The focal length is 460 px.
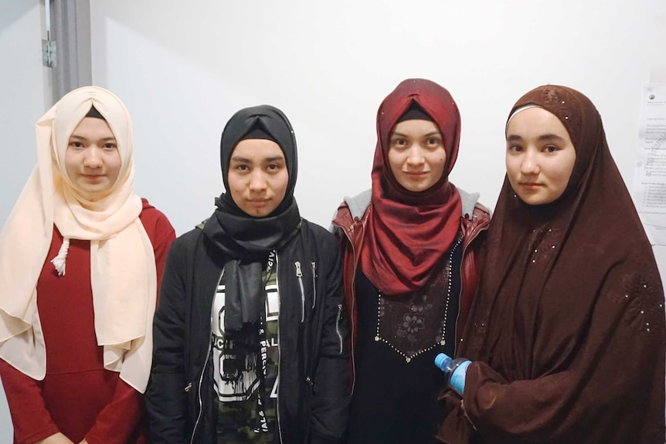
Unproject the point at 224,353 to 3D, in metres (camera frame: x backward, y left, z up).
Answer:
(-1.15, 0.27, -0.33)

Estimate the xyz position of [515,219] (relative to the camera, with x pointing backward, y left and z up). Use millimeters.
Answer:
(-1111, -440, 6)

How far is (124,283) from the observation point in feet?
3.93

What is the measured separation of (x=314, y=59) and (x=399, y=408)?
1230 millimetres

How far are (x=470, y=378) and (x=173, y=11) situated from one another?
1.65 metres

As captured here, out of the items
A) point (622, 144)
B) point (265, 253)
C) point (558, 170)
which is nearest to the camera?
point (558, 170)

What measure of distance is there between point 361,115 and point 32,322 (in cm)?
122

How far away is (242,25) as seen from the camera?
174 centimetres

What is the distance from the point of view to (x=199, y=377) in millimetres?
1150

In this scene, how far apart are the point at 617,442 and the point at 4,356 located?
1446 millimetres

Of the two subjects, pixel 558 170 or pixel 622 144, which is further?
pixel 622 144

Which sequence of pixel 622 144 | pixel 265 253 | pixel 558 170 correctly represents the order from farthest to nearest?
pixel 622 144
pixel 265 253
pixel 558 170

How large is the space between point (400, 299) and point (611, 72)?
3.80 ft

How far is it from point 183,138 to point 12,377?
1002 mm

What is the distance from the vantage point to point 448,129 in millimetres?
1176

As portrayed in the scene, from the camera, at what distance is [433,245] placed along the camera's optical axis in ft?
3.85

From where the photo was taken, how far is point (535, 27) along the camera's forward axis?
162 cm

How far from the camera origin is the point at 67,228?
1.19 metres

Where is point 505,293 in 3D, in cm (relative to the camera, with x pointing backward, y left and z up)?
(-108, -40, -17)

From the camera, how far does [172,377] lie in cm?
118

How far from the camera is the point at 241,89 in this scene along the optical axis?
5.81 ft

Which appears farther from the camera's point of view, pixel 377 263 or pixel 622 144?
pixel 622 144
